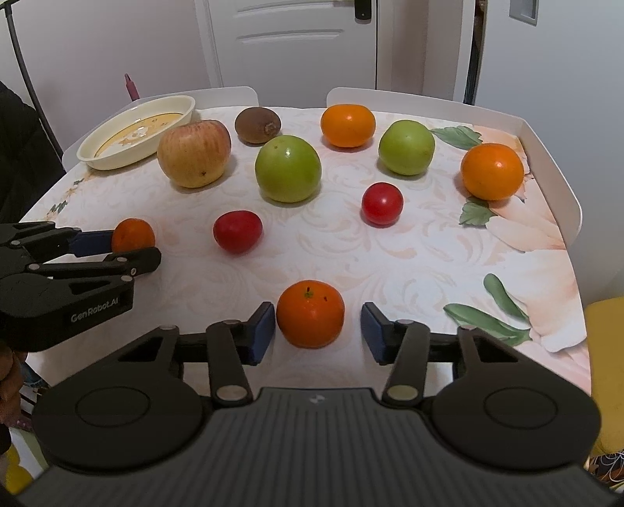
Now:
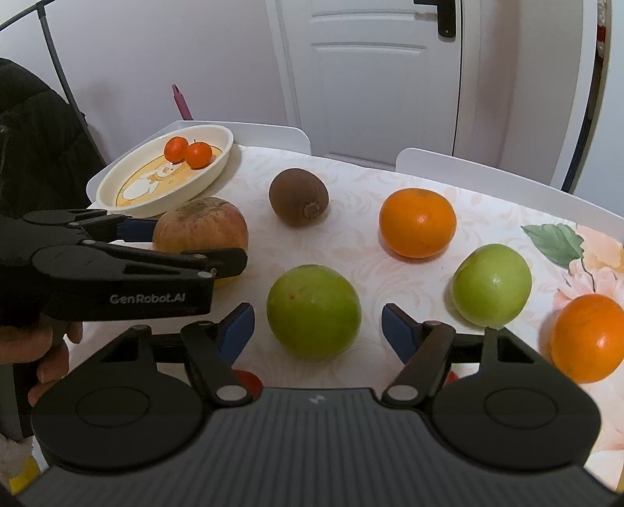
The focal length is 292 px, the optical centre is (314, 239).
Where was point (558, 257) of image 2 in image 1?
[460, 145]
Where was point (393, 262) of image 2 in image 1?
[335, 153]
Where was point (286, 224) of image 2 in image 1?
[251, 145]
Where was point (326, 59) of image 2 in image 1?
[251, 49]
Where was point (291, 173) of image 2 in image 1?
[250, 109]
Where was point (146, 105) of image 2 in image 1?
[91, 103]
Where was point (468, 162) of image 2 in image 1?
[380, 91]
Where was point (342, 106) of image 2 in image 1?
[267, 92]
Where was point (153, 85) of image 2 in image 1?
[97, 84]
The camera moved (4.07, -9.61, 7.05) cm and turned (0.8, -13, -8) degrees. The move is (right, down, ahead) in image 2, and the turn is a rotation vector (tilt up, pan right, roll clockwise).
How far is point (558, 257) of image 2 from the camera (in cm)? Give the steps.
In image 1: (460, 145)
Lens distortion: too large to triangulate
Depth by eye ≈ 18.9 cm
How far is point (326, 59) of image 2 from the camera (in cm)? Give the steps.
In image 1: (251, 49)
Lens distortion: too large to triangulate
Depth by eye ≈ 107.8 cm
